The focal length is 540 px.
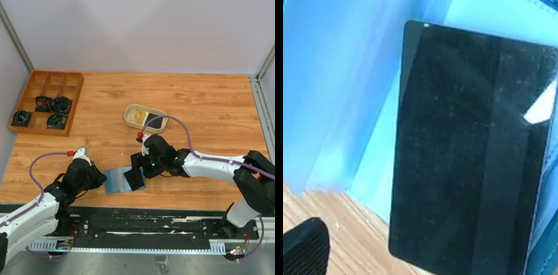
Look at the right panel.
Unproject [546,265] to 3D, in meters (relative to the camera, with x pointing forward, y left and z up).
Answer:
(0.170, -0.041, -0.041)

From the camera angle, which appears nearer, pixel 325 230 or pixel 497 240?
pixel 325 230

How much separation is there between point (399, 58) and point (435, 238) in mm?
62

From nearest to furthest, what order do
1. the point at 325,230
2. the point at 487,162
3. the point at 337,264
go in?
the point at 325,230 < the point at 487,162 < the point at 337,264

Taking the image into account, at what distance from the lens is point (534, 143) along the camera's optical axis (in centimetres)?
15.8

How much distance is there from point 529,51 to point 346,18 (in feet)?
0.218

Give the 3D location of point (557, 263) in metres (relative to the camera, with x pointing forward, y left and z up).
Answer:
(0.169, -0.044, -0.040)

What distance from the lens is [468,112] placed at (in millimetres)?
168

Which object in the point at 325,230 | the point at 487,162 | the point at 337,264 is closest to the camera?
the point at 325,230

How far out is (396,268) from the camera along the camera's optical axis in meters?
0.215

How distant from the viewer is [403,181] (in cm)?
18.8

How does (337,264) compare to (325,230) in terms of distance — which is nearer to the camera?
(325,230)

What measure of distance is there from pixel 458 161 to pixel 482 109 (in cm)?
2.0

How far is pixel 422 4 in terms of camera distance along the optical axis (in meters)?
0.172

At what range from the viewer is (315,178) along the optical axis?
20.7cm

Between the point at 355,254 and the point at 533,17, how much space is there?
0.410 ft

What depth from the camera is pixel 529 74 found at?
0.506ft

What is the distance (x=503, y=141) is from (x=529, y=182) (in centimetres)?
1.5

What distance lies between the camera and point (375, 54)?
18.2 centimetres

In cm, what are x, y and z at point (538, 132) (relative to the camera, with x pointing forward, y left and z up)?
(15.7, -3.5, 0.1)

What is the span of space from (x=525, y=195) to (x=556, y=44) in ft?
0.151

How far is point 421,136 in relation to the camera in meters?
0.180
